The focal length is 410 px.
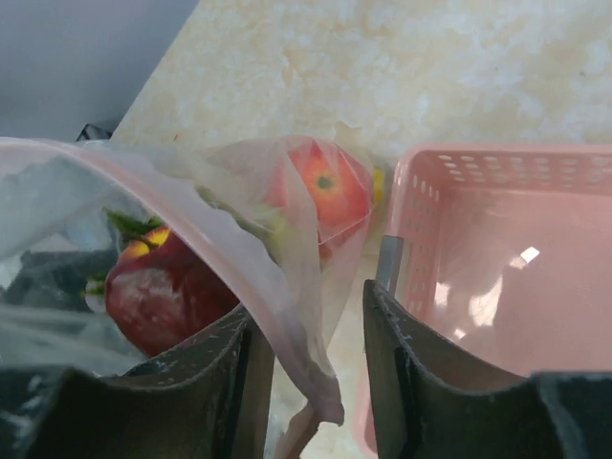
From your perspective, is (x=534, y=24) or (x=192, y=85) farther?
(x=192, y=85)

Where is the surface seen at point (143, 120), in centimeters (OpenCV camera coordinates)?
(-22.4, -15.2, 58.8)

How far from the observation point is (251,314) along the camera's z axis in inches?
4.31

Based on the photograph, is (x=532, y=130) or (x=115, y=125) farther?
(x=115, y=125)

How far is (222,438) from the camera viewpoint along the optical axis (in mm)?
71

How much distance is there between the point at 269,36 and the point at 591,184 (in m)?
0.374

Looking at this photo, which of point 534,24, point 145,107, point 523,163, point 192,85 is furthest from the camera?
point 145,107

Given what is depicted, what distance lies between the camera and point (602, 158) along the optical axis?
222 millimetres

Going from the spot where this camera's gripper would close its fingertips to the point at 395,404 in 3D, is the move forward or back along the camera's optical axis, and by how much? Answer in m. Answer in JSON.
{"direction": "back", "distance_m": 0.065}

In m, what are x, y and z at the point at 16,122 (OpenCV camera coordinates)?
(-0.408, -0.150, 0.607)

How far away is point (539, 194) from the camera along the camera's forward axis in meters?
0.303

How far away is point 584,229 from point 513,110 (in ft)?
0.359

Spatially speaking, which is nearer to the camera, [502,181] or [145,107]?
[502,181]

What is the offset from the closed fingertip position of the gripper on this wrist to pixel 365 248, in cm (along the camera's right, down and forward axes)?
(4.9, -0.5, 22.4)

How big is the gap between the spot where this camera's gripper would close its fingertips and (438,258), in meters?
0.216

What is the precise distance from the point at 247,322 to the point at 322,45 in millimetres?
401

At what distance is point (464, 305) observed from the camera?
0.321 meters

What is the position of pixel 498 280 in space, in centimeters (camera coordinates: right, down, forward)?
(14.9, 4.0, 31.0)

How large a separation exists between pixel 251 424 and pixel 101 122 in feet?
2.258

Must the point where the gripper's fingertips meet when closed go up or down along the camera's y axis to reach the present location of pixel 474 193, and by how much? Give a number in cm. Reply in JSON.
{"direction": "up", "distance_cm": 5.1}

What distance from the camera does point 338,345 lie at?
37.5 cm

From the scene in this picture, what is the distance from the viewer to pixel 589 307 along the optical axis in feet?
0.901

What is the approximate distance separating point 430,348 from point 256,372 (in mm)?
43

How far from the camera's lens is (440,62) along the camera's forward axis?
36.3cm

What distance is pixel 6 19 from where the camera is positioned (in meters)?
0.518

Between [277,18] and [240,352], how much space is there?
0.474 metres

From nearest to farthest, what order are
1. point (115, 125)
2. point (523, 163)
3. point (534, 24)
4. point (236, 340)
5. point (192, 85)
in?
1. point (236, 340)
2. point (523, 163)
3. point (534, 24)
4. point (192, 85)
5. point (115, 125)
